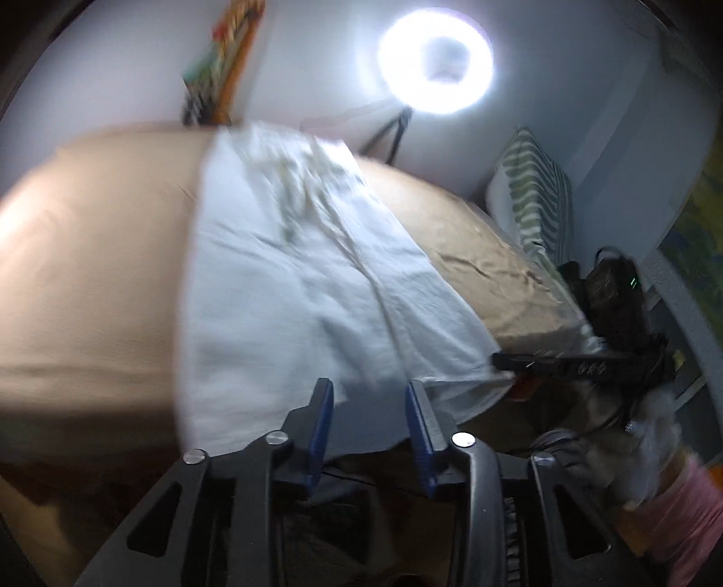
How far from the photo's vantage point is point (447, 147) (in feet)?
2.440

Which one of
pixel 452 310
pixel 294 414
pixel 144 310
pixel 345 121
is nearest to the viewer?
pixel 294 414

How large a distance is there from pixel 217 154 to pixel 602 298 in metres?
0.483

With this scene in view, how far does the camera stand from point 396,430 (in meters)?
0.192

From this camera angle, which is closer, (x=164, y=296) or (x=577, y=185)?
(x=164, y=296)

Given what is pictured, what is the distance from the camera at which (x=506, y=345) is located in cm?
30.8

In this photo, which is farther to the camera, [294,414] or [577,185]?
[577,185]

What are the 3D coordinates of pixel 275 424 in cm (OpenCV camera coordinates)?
(-4.1, 5.2, 11.4)

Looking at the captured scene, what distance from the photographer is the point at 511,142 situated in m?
0.770

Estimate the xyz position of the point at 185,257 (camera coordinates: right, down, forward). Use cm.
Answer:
(-13.7, -4.1, 17.5)

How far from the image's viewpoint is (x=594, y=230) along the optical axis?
0.986 metres

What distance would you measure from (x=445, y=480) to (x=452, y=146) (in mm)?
925

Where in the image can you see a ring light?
[435,56]

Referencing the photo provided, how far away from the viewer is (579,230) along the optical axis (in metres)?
1.032

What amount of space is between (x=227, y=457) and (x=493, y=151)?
1082 mm

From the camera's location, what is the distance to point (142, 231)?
0.559 ft

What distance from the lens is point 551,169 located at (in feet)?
2.759

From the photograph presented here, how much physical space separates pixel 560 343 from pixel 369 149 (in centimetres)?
67.5
